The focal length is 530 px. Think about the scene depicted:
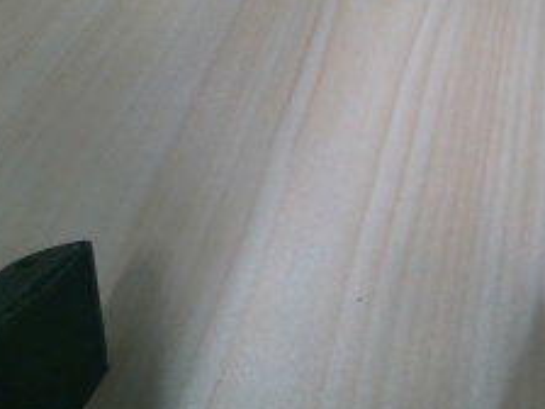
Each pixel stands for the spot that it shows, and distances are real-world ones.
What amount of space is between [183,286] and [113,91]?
5.4 cm

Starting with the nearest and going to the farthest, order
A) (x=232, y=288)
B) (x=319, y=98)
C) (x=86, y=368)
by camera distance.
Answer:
(x=86, y=368) → (x=232, y=288) → (x=319, y=98)

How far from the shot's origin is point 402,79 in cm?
12.9

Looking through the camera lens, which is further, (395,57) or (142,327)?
(395,57)

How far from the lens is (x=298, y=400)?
0.09 metres

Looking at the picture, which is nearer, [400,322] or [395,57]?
[400,322]

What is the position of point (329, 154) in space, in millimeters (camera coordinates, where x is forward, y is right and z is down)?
(118, 13, -11)

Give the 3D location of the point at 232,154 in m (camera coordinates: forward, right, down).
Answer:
(0.119, -0.009, -0.011)

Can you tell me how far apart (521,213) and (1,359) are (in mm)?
99

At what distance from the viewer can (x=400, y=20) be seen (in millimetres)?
139

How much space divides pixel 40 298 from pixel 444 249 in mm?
75

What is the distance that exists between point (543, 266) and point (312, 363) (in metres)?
0.05

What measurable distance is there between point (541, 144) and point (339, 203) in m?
0.05

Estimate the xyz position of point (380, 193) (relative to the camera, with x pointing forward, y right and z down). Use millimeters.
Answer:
(113, 24, -2)

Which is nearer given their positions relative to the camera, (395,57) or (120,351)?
(120,351)

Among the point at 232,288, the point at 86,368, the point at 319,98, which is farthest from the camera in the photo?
the point at 319,98

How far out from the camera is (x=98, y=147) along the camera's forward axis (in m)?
0.12

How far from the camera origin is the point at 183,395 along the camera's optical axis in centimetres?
9.3

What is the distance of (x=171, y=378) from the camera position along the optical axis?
95 millimetres

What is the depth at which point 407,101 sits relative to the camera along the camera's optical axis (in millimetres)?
126

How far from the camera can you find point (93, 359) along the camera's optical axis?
8.2 cm

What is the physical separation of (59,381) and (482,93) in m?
0.11

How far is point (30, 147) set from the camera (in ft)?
0.40
